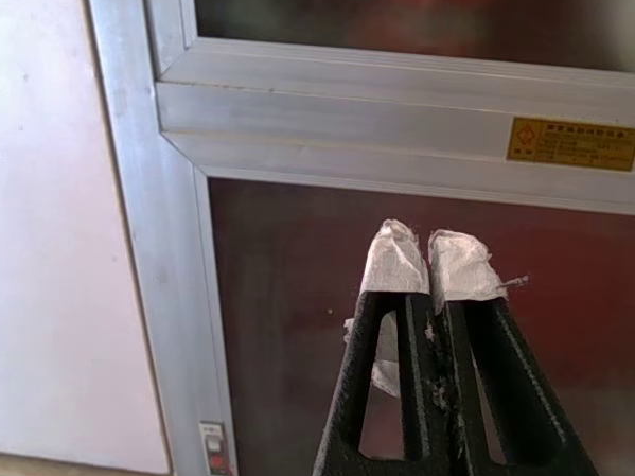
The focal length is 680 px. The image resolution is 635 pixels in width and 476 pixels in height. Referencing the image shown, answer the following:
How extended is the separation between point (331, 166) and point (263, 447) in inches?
13.82

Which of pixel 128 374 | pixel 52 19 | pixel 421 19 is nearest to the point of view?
pixel 421 19

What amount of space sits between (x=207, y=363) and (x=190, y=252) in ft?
0.43

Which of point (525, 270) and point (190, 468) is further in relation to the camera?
point (190, 468)

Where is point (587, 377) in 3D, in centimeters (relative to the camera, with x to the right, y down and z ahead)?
(25.0, 13.1, 61.2)

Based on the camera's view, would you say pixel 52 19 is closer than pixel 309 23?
No

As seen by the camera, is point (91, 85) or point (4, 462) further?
point (4, 462)

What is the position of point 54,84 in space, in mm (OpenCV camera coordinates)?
(-298, -172, 797)

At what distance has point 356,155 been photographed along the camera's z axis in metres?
0.53

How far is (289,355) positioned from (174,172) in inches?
8.25

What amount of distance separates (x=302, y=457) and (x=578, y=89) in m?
0.48

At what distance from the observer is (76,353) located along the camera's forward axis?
1033 mm

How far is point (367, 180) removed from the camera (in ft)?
1.78

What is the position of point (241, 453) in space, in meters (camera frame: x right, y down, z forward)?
(-0.086, 0.239, 0.746)

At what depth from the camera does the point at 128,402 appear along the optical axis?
107.7 centimetres

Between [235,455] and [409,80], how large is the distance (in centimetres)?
46.0

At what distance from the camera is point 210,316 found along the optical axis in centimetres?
64.5

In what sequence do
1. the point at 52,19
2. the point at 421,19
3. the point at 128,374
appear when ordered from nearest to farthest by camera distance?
the point at 421,19
the point at 52,19
the point at 128,374

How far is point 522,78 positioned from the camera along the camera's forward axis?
48.8 cm

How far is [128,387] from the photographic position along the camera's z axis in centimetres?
105.8

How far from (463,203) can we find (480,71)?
0.10 m

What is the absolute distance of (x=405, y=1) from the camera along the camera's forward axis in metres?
0.48

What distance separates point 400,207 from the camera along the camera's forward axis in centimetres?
55.1
